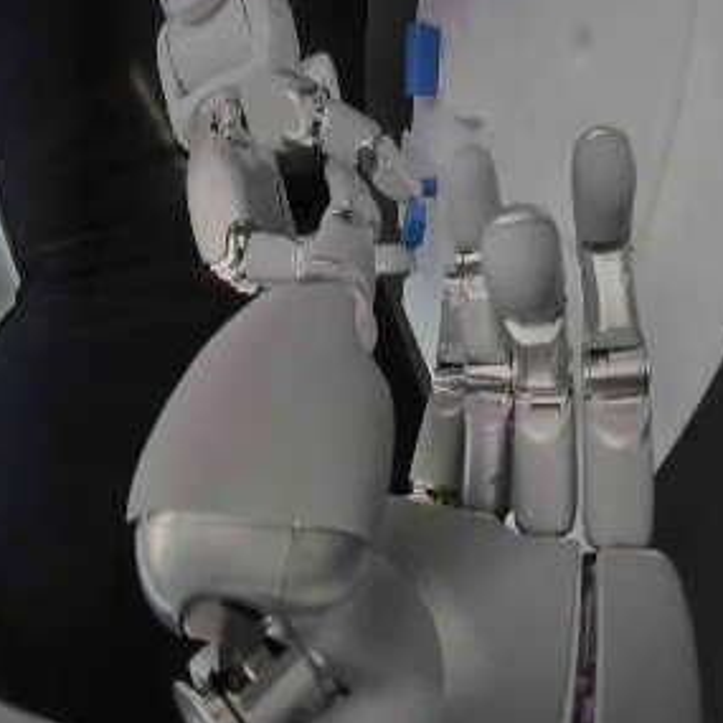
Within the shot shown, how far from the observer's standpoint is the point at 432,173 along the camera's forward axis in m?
0.301

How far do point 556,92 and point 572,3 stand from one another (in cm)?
4.0

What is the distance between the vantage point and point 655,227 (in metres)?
0.106

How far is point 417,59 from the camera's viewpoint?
0.262m

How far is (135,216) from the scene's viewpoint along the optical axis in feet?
3.670

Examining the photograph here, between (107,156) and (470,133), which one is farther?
(107,156)

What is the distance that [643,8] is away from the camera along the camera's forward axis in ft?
0.254

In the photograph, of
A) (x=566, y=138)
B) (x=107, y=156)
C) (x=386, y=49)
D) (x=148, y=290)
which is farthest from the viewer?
(x=148, y=290)

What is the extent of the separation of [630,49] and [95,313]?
4.993 feet

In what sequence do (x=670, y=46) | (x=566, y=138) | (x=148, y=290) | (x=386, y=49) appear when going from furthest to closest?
(x=148, y=290) → (x=386, y=49) → (x=566, y=138) → (x=670, y=46)

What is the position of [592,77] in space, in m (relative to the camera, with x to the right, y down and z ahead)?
(0.108, -0.105, 0.113)

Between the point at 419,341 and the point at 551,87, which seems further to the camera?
the point at 419,341

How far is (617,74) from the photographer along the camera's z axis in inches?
3.92

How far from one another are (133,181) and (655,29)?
1426 mm

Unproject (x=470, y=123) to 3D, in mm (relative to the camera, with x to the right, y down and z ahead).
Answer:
(86, -153, 238)

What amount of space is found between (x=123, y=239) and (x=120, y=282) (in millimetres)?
139

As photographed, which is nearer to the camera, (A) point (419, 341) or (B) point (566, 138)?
(B) point (566, 138)

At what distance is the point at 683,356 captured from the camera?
4.04 inches

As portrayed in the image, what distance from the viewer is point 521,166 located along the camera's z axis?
0.181 meters

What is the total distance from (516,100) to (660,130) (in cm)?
10.6

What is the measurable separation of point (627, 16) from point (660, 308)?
4.12 inches

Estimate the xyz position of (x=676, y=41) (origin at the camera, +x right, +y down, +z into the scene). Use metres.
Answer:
(0.118, -0.094, 0.070)

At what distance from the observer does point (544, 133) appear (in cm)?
15.5
